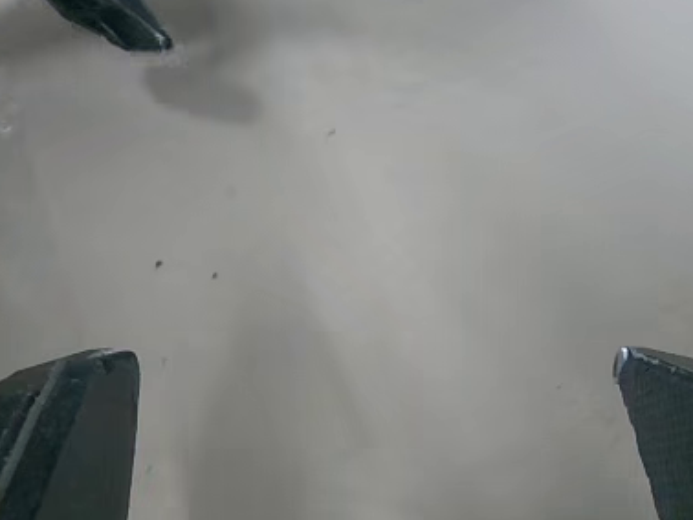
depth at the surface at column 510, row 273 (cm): 14
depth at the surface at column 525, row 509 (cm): 10
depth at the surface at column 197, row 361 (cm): 14
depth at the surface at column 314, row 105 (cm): 21
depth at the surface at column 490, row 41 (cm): 21
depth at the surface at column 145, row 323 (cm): 15
